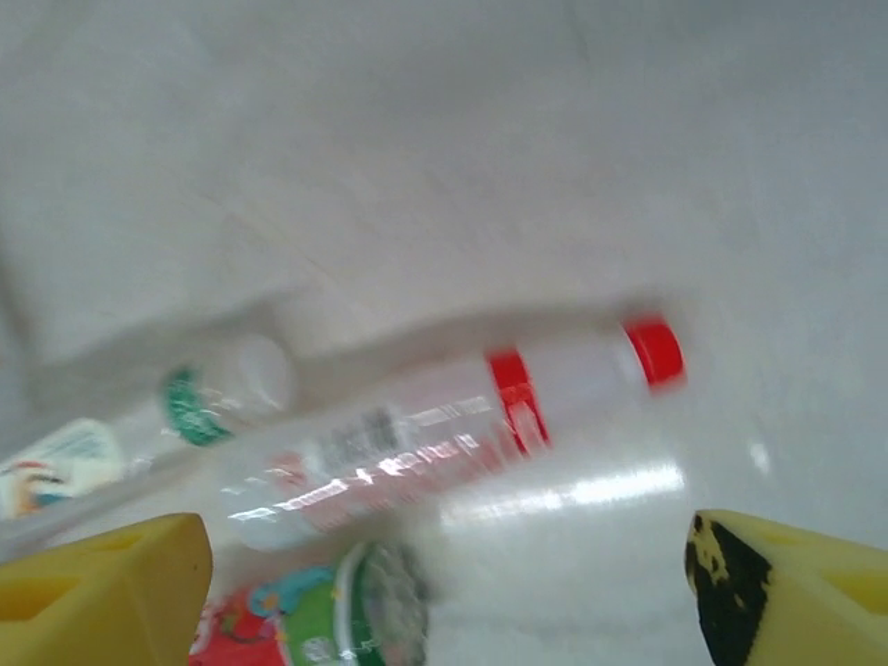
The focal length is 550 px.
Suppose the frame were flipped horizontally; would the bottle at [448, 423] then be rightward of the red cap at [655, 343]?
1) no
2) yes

2) yes

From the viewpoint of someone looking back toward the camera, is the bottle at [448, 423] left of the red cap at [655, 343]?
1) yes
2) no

2) no

